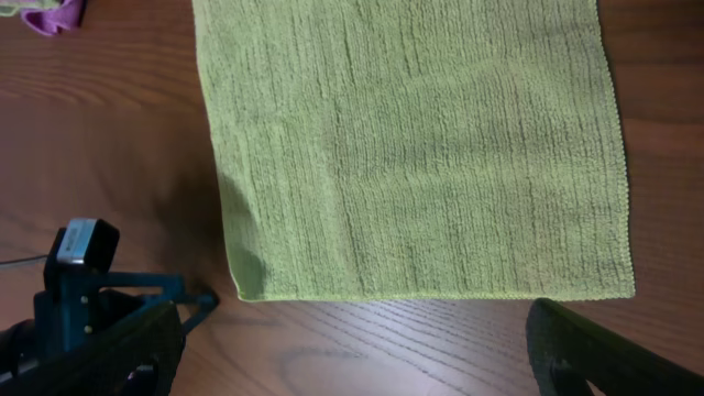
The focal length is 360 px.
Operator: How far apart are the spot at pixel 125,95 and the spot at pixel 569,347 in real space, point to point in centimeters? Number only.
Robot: 46.4
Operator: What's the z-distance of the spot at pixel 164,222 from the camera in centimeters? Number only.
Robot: 38.8
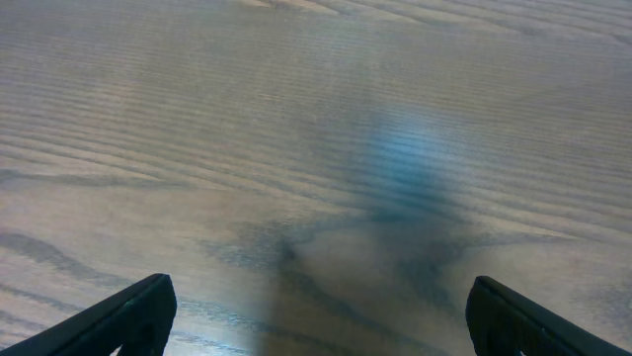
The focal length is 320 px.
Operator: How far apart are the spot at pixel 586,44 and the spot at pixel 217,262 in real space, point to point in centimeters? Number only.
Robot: 33.8
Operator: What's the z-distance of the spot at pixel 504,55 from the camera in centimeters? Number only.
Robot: 26.1
